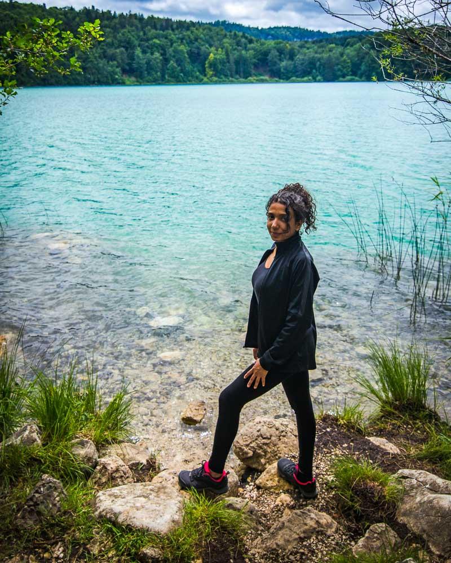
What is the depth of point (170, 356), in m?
6.695
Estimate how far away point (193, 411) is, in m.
5.328
